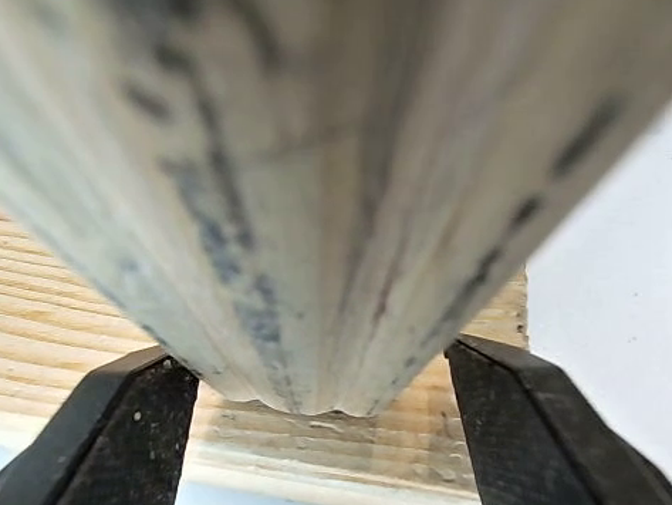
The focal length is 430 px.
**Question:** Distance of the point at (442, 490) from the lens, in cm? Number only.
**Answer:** 8.9

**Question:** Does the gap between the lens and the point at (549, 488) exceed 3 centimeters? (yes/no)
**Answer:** Yes.

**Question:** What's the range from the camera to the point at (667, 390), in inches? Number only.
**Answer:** 5.1

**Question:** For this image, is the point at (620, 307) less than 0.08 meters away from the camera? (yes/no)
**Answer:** No.

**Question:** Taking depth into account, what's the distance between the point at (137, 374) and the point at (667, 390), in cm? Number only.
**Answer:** 14.6

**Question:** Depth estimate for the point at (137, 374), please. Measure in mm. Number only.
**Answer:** 68

